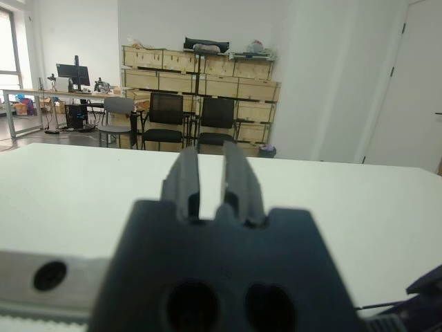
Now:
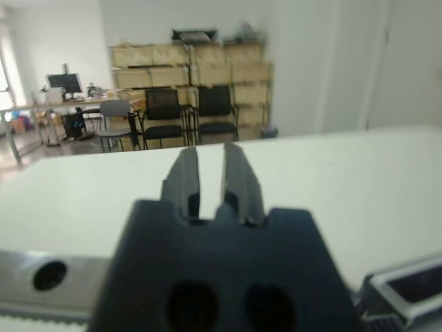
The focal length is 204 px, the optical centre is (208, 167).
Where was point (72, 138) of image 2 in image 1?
[72, 129]
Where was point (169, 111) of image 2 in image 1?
[172, 116]
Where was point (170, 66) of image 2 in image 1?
[179, 72]
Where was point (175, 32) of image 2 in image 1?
[187, 39]
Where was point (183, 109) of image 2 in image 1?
[186, 116]
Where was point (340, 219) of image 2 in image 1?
hidden
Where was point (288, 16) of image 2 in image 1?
[299, 42]
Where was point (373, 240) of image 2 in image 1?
[345, 272]
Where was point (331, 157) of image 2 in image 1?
[320, 183]
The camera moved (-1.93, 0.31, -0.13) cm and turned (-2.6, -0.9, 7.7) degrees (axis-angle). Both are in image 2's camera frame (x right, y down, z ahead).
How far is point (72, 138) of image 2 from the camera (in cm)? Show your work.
Same point in image 1: (72, 129)
Lens distortion: small
Without the rotation = (72, 129) rotated by (2.6, 0.9, -7.7) degrees = (71, 138)
Disparity in x = 71 - 72 = -1 px, too small to triangulate
Estimated depth: about 379.5 cm
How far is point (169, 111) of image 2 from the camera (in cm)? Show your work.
Same point in image 1: (172, 116)
Lens distortion: small
Without the rotation = (172, 116) rotated by (2.6, 0.9, -7.7) degrees = (168, 111)
Disparity in x = 168 - 169 = -1 px, too small to triangulate
Estimated depth: about 248.8 cm
